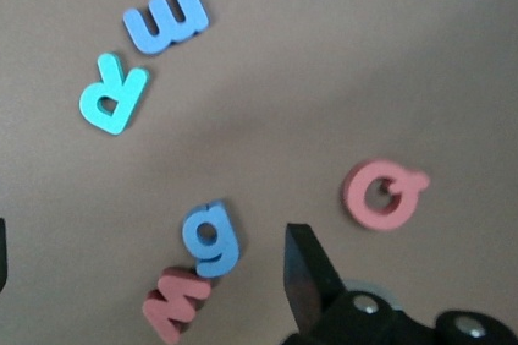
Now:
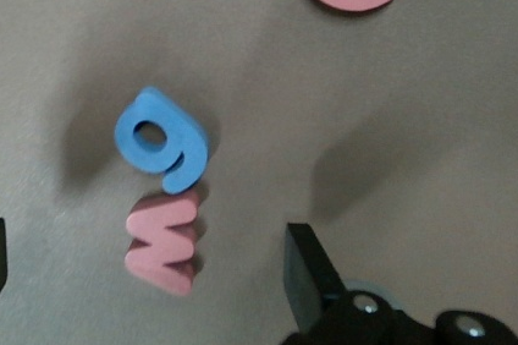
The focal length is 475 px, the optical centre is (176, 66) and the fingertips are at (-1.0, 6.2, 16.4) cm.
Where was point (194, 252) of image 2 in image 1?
[192, 319]
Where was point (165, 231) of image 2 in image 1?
[182, 298]
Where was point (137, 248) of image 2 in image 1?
[156, 300]
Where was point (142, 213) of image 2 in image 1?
[173, 279]
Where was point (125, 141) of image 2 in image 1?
[190, 229]
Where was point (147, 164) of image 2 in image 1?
[195, 249]
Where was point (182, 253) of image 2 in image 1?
[184, 317]
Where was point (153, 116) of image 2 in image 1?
[215, 223]
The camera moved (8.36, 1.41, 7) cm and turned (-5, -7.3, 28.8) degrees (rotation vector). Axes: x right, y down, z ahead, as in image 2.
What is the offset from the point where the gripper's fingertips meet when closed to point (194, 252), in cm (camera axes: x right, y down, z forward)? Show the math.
Same point in image 1: (192, 319)
Lens distortion: small
Corrected for the turn = (192, 319) rotated by (5, 7.3, -28.8) degrees = (358, 223)
Parallax in x = 358 - 194 = 164 px
Pixels from centre = 358 - 176 = 182 px
Depth = (focal length * move right - pixels from centre * move ahead) / parallax = (475 * 8.36 - 182 * 7) / 164 = (3971 - 1274) / 164 = 2697 / 164 = 16.4 cm
Right of the camera = (x - centre x) * depth / focal length = (194 - 176) * 16.4 / 475 = 0.6 cm
Down from the camera = (y - centre y) * depth / focal length = (252 - 66) * 16.4 / 475 = 6.4 cm
From the fingertips = (right, down, depth) - fingertips = (0.6, 6.4, 16.4) - (-1.0, 6.2, 16.4) = (1.6, 0.2, 0.0) cm
If I closed now, would that point be between the fingertips? yes
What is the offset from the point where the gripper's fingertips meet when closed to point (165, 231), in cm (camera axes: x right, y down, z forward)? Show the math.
Same point in image 1: (182, 298)
Lens distortion: small
Corrected for the turn = (182, 298) rotated by (5, 7.3, -28.8) degrees = (339, 210)
Parallax in x = 339 - 165 = 174 px
Pixels from centre = 339 - 176 = 163 px
Depth = (focal length * move right - pixels from centre * move ahead) / parallax = (475 * 8.36 - 163 * 7) / 174 = (3971 - 1141) / 174 = 2830 / 174 = 16.3 cm
Right of the camera = (x - centre x) * depth / focal length = (165 - 176) * 16.3 / 475 = -0.4 cm
Down from the camera = (y - centre y) * depth / focal length = (231 - 66) * 16.3 / 475 = 5.7 cm
From the fingertips = (right, down, depth) - fingertips = (-0.4, 5.7, 16.3) - (-1.0, 6.2, 16.4) = (0.6, -0.5, -0.1) cm
If I closed now, would that point be between the fingertips? yes
